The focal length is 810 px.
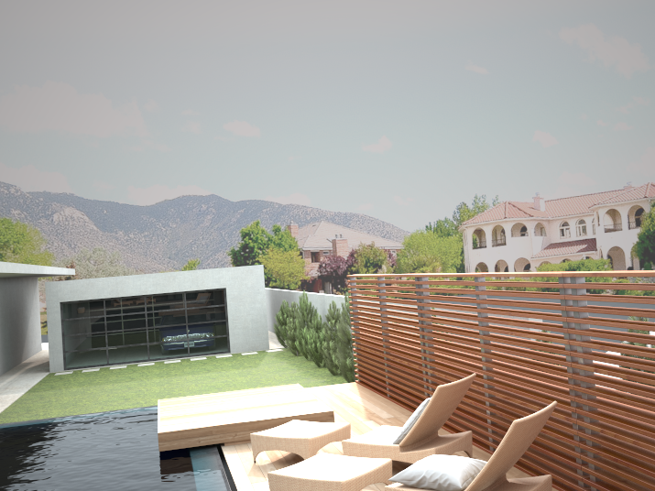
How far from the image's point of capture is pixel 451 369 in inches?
345

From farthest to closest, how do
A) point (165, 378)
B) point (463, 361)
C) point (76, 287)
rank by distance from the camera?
point (76, 287) > point (165, 378) > point (463, 361)

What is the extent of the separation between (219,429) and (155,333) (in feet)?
57.3

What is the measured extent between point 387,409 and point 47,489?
4.34m

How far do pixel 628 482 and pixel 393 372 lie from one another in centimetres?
588

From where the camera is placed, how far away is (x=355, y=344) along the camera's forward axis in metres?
13.0

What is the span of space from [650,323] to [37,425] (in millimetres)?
9312

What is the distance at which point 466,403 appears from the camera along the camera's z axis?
859 cm

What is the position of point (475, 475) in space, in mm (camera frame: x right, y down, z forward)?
(1089, 1686, 5984)

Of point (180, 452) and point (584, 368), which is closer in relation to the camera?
point (584, 368)

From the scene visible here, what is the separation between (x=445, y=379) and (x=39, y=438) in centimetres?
543

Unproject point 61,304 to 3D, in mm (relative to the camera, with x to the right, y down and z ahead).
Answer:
(-8276, 1837, 25635)

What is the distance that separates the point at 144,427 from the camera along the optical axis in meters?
11.0

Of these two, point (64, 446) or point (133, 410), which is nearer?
point (64, 446)

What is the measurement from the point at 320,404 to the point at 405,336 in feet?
4.48

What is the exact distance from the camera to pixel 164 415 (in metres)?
10.3

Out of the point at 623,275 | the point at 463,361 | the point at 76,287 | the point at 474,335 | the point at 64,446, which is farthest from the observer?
the point at 76,287

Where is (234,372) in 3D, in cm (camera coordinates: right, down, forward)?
(-239, 329, 2127)

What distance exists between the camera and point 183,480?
7.96 metres

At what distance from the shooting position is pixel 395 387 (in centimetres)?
1119

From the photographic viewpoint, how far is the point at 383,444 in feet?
24.3

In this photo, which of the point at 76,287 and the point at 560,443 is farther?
the point at 76,287

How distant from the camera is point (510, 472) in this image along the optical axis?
7.18m
